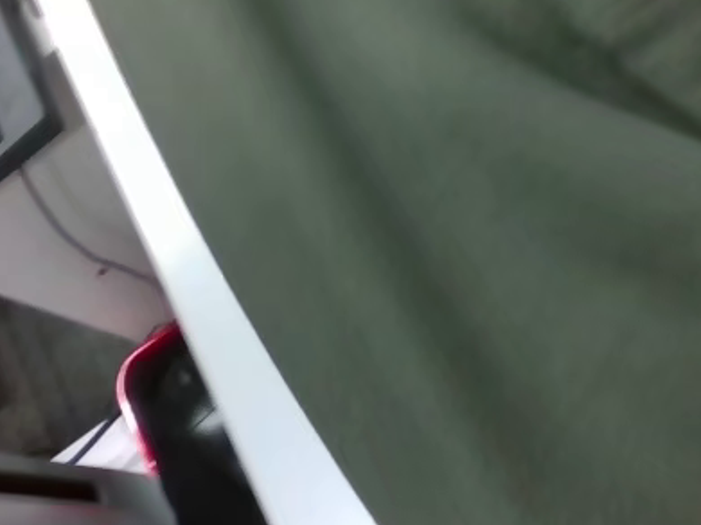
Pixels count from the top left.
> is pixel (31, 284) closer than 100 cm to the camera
Yes
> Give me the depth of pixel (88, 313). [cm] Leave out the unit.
80.0
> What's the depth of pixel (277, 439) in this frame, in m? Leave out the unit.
0.257
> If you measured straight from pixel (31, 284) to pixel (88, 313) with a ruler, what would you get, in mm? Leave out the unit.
78
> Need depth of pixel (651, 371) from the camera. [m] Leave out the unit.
0.218
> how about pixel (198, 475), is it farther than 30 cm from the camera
Yes
